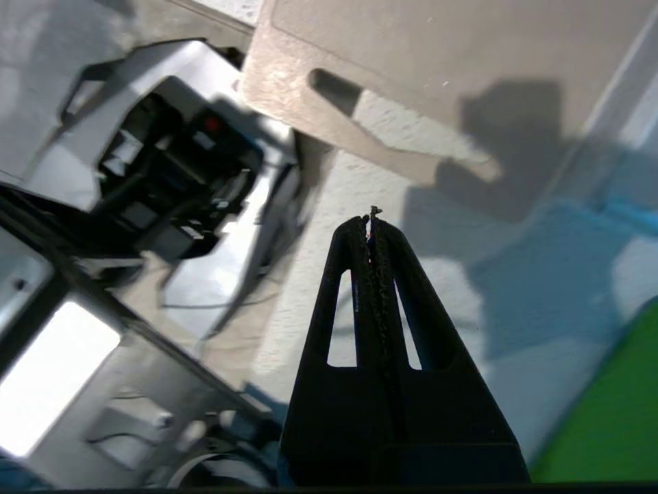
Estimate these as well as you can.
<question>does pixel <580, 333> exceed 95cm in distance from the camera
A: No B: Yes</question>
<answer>A: No</answer>
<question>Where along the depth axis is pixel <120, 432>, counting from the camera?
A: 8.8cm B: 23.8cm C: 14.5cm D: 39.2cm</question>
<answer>D: 39.2cm</answer>
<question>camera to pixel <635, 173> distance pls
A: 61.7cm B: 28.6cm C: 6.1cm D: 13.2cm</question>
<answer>B: 28.6cm</answer>
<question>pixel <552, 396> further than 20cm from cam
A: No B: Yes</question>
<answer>B: Yes</answer>
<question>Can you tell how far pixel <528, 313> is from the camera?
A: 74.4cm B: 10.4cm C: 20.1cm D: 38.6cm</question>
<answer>D: 38.6cm</answer>
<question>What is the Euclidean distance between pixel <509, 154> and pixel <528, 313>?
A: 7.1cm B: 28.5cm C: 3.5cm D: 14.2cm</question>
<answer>D: 14.2cm</answer>
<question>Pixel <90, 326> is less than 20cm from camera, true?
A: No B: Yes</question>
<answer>A: No</answer>
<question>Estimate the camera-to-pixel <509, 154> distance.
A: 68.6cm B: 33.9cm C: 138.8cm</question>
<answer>B: 33.9cm</answer>
